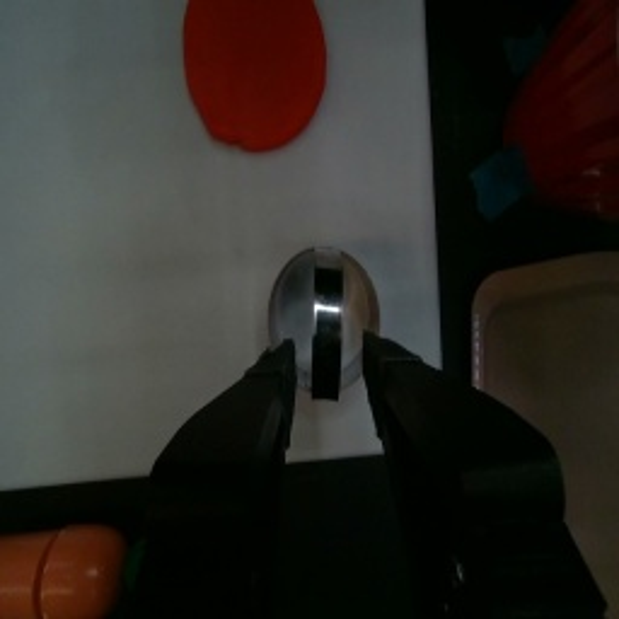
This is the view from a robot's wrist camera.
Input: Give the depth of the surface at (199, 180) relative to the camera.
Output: approx. 22.5 cm
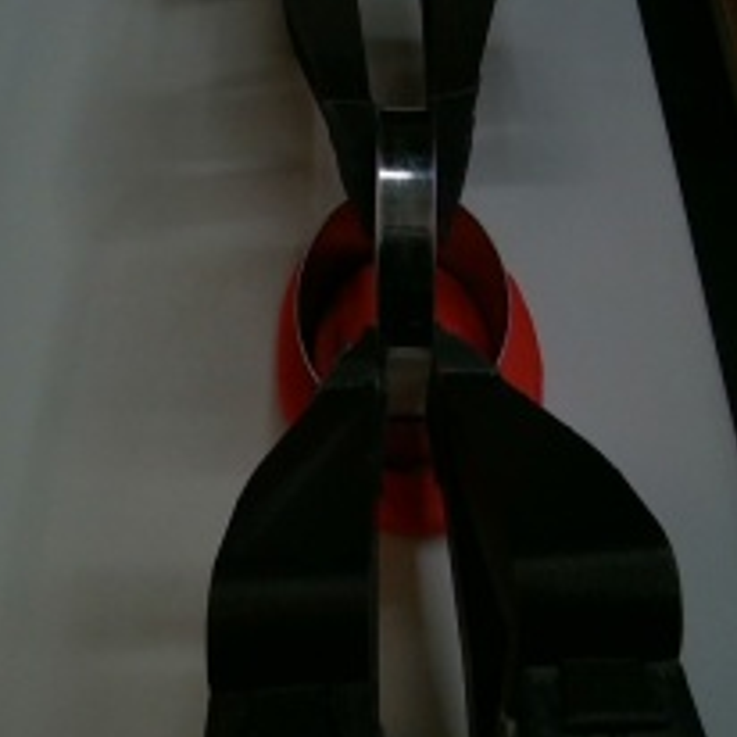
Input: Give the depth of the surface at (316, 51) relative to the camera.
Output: approx. 15.6 cm
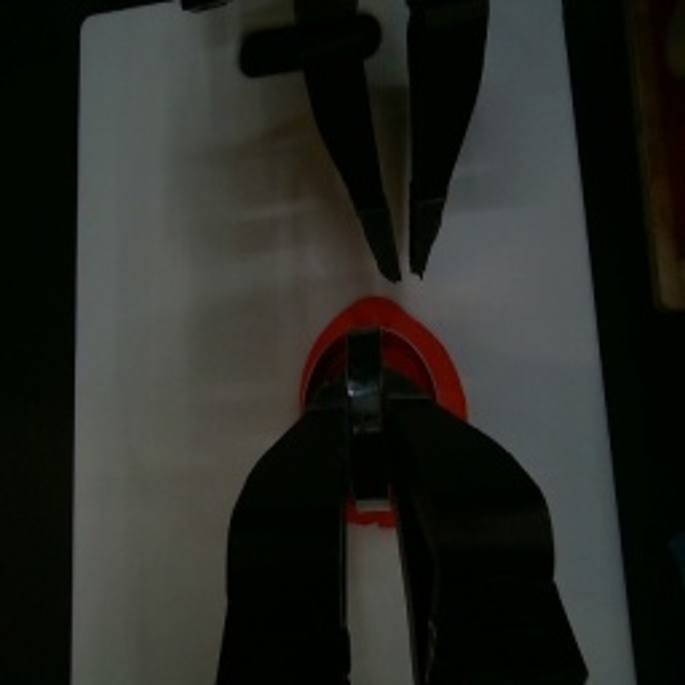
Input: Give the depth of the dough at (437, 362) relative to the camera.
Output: approx. 19.8 cm
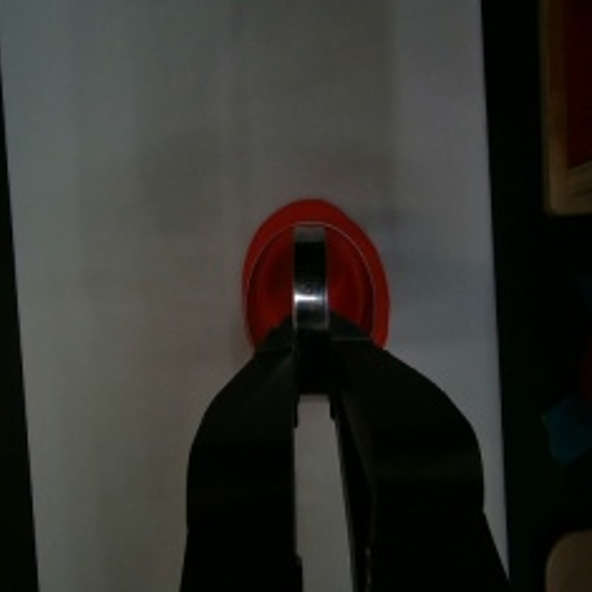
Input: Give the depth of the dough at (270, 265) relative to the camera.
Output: approx. 20.8 cm
